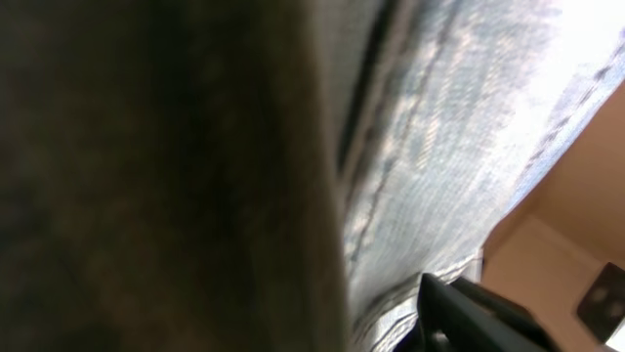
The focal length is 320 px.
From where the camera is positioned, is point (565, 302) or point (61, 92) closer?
point (61, 92)

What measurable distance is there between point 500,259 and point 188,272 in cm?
92.8

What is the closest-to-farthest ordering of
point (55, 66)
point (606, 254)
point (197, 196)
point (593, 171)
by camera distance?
point (55, 66), point (197, 196), point (593, 171), point (606, 254)

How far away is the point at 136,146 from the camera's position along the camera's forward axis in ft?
0.179

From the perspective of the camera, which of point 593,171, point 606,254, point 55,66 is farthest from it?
point 606,254

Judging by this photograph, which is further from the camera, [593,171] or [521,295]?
[521,295]

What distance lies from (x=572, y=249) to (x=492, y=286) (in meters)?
0.206

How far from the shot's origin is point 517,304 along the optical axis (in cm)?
20.7

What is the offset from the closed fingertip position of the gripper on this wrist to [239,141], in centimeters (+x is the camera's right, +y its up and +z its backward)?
(-1.4, 4.1, 3.1)

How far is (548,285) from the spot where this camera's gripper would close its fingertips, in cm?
90.0

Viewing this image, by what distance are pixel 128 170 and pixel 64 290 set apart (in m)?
0.023

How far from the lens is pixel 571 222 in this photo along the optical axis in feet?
2.337

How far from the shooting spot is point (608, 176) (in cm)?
54.1

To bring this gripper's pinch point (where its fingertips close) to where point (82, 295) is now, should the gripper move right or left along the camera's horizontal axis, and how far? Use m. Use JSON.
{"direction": "left", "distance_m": 0.040}

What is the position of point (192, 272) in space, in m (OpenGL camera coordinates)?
(-0.027, -0.021, -0.071)

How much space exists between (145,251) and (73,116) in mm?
28

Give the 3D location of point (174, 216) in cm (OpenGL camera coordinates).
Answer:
(-2.8, -0.8, -6.4)

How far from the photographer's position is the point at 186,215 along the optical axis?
0.213 ft

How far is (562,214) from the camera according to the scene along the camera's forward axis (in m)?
0.719

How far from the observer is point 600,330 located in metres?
0.175

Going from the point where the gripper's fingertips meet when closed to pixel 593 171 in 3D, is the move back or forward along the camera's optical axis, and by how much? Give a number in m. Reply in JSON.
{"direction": "forward", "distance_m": 0.463}

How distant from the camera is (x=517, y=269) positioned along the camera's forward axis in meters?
0.795

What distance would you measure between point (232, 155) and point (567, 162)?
71.6 centimetres

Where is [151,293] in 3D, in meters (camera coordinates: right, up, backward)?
(-0.034, -0.024, -0.065)

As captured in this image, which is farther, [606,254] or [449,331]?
[606,254]

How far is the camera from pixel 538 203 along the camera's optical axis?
76.1 cm
